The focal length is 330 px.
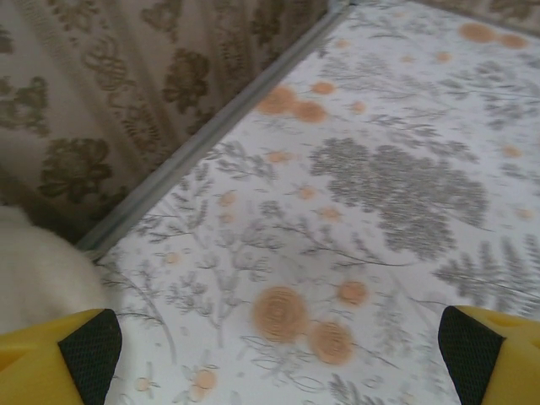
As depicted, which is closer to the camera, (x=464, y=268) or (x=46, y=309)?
(x=46, y=309)

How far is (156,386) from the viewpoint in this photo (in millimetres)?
218

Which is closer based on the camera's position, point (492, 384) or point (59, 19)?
point (492, 384)

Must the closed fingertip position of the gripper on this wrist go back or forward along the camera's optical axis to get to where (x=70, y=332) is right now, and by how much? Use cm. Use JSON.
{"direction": "back", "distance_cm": 1.8}

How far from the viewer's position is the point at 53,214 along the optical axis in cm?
29.3

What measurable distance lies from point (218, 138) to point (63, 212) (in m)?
0.159

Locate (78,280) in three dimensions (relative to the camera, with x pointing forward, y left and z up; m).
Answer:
(0.222, 0.132, -0.053)

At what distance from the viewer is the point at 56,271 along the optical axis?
0.695 feet

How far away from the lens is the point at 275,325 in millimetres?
234

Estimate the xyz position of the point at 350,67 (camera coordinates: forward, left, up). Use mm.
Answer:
(373, -88, 155)

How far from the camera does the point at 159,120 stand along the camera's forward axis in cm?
34.2

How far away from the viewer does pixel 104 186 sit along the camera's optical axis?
1.066 ft

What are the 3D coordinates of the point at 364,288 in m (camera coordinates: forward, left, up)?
(0.245, -0.068, -0.064)

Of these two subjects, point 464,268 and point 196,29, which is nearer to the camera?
point 464,268

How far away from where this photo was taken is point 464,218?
0.270m

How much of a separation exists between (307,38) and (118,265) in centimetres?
37.1

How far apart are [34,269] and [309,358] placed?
0.606 feet

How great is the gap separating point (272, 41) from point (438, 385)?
1.365 ft

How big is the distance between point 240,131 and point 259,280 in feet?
0.507

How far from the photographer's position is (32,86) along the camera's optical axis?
229 millimetres

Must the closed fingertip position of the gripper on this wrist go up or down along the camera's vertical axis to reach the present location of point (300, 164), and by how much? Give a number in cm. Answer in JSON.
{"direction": "up", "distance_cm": 7.0}

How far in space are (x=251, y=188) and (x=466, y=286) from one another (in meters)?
0.187

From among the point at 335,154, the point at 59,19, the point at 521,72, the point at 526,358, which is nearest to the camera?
the point at 526,358

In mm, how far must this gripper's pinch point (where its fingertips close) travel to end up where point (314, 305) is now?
155

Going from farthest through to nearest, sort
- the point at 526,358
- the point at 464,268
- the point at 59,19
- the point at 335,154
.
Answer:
1. the point at 335,154
2. the point at 464,268
3. the point at 59,19
4. the point at 526,358

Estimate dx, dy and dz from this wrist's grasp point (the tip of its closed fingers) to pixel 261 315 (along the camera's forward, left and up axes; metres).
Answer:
(0.145, 0.010, -0.048)

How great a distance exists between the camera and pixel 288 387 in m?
0.214
